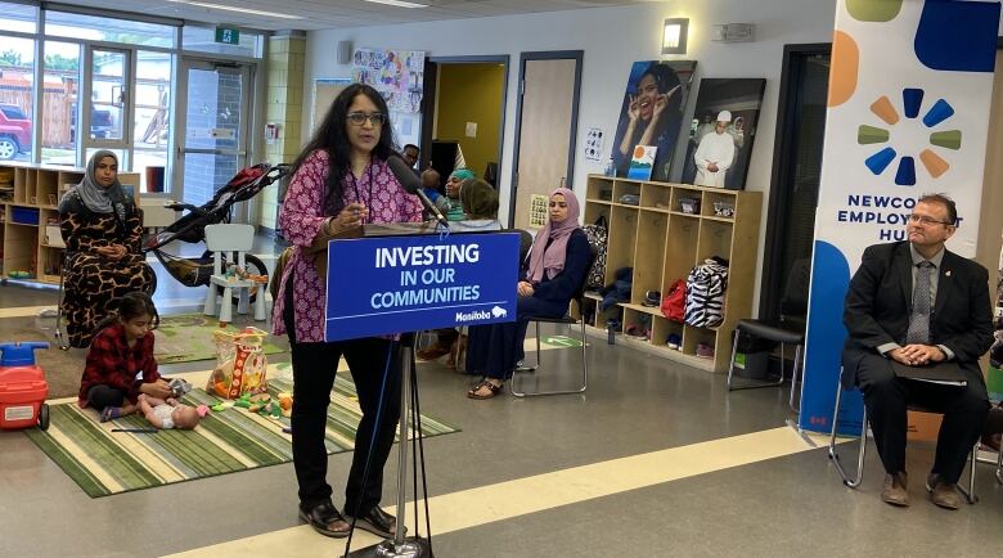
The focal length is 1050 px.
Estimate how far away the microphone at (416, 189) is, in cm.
307.2
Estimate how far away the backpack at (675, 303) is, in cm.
721.5
